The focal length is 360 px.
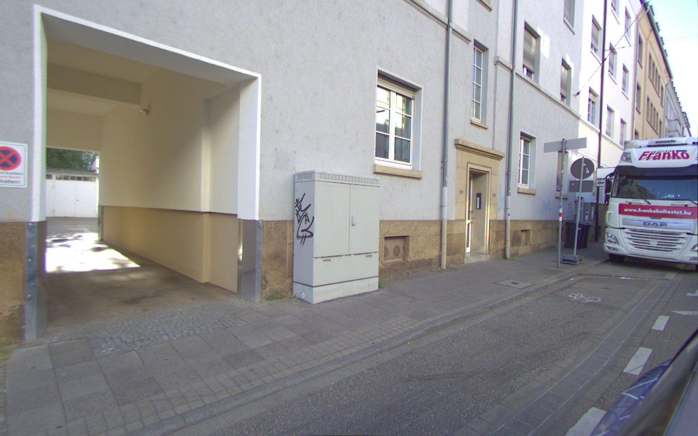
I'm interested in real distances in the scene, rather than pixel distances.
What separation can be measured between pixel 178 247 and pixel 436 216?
5514mm

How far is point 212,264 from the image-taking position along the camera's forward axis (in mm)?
6300

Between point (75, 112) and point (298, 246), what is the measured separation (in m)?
11.1

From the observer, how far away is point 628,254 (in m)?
11.6

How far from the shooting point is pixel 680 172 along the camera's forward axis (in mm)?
9881

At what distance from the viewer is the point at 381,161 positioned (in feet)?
23.5

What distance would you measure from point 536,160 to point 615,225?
3.05 metres

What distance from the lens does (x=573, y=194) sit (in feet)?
50.4

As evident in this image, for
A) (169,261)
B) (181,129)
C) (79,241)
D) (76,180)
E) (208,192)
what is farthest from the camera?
(76,180)

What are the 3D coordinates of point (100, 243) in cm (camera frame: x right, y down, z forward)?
(-778, 91, 1151)

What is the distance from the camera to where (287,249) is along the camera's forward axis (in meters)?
5.42

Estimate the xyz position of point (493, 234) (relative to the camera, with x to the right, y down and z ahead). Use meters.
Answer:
(4.21, 0.57, 10.18)

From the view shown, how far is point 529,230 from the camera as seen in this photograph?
12271 mm

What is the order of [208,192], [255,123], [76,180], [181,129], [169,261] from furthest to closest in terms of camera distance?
[76,180]
[169,261]
[181,129]
[208,192]
[255,123]

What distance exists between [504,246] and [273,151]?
319 inches

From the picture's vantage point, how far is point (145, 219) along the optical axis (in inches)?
352

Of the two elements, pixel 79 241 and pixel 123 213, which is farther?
pixel 79 241

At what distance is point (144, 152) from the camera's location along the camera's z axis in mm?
8734

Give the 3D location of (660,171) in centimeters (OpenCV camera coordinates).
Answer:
(885, -114, 1012)

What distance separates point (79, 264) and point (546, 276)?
990 centimetres

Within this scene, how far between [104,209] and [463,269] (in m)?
11.9

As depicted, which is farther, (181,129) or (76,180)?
(76,180)

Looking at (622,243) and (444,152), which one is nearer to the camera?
(444,152)
